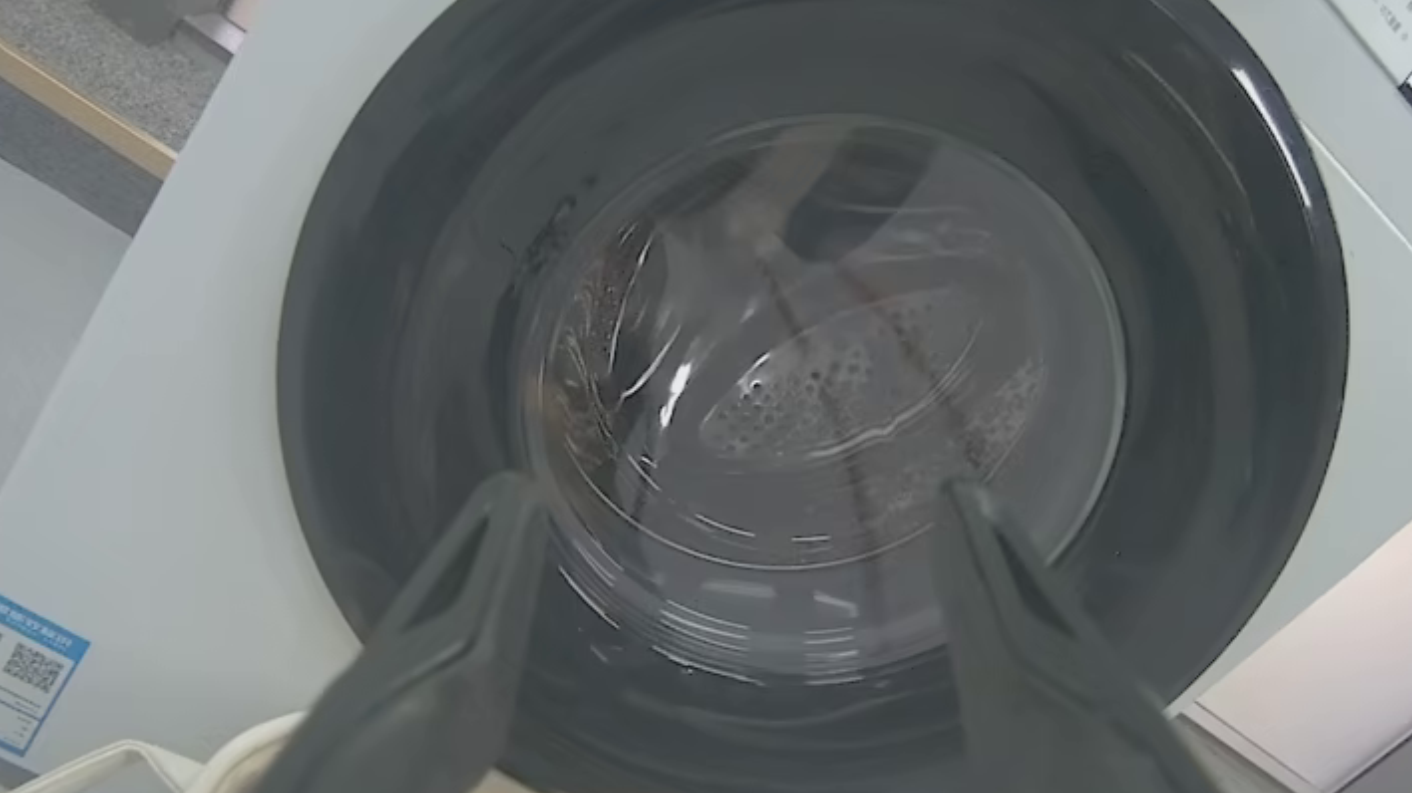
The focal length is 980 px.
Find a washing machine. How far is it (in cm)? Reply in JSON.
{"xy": [916, 94], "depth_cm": 40.8}
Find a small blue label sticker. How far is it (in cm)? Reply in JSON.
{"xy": [2, 662], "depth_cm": 50.9}
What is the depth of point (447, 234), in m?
0.413
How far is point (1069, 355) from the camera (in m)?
0.486
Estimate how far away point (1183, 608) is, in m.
0.504
